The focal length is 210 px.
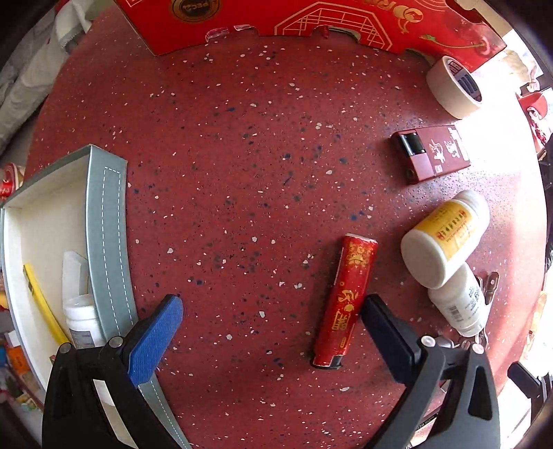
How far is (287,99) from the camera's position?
0.110 m

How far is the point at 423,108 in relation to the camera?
0.106 metres

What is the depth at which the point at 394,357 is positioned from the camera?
67 mm

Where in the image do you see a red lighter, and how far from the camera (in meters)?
(345, 300), 0.100 meters

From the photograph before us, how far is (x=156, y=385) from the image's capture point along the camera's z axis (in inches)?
4.57

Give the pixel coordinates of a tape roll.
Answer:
[452, 85]

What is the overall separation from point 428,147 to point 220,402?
22.8 cm

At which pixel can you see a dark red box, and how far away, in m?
(431, 151), 0.095 m

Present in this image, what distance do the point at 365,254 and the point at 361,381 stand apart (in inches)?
4.07

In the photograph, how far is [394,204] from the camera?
0.362 ft

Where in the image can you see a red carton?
[311, 24]

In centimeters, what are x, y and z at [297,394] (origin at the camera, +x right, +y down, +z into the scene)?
(1.8, 11.5, 12.1)

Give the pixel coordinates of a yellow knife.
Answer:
(40, 303)

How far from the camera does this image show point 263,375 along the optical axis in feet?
0.394

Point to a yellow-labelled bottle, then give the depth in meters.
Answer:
(446,238), 0.077 meters

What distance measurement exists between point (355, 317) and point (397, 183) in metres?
0.082

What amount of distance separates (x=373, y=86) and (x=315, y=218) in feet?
0.342

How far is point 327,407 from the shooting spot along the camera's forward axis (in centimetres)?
12.1

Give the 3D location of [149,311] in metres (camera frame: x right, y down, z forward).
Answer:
(-0.081, 0.050, 0.117)

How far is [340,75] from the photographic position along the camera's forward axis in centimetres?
10.8
